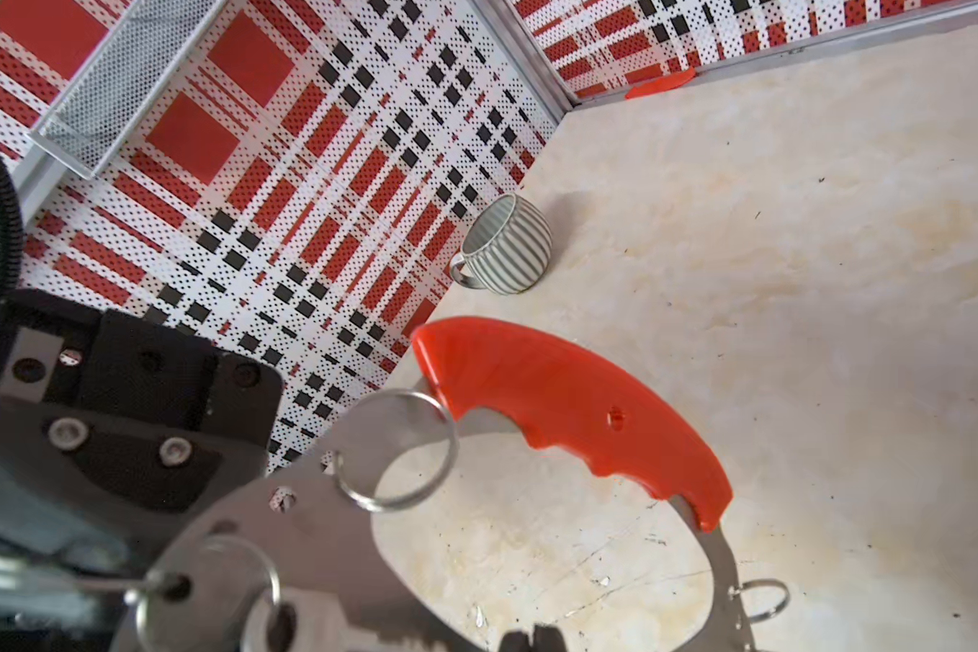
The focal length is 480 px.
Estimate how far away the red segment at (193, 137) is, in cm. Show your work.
Actual span ≈ 6.7 cm
Endpoints: (175, 162), (211, 116)
Apparent span = √((211 − 175)² + (162 − 116)²) = 58 px
Depth = focal length × actual span ÷ apparent span = 480 × 6.7 ÷ 58 = 55.4 cm
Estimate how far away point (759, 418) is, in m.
0.313
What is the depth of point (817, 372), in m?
0.303
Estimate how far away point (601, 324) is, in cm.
46.0
